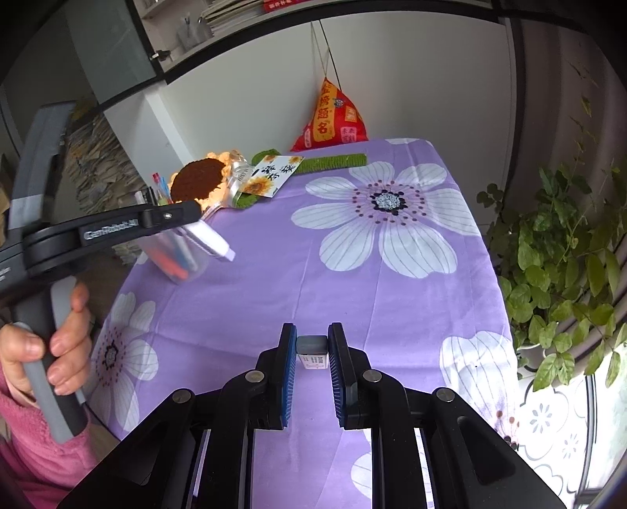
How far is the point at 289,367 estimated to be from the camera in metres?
0.087

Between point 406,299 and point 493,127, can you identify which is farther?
point 493,127

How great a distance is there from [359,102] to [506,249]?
1.706 feet

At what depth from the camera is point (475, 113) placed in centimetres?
46.5

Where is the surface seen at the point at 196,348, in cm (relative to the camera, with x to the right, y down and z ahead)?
(-12.8, 9.0, 23.8)

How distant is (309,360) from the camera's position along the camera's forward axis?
127 mm

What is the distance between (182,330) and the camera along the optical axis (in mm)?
259

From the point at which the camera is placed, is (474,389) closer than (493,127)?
Yes

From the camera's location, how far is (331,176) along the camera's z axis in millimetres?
379

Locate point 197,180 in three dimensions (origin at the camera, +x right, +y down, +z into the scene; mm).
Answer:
(-211, -162, 393)

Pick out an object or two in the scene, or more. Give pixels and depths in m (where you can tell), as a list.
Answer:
- pink sleeve [35, 450]
- translucent plastic pen cup [176, 258]: 0.281 m
- white label [315, 361]: 0.129 m

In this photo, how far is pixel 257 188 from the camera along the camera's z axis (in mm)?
370

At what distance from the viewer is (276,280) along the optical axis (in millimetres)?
270

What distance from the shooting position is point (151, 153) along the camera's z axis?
0.632m

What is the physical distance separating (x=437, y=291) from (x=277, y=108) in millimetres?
633

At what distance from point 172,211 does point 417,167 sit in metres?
0.348

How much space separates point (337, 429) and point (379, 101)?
2.278 feet

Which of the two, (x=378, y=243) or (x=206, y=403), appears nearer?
(x=206, y=403)
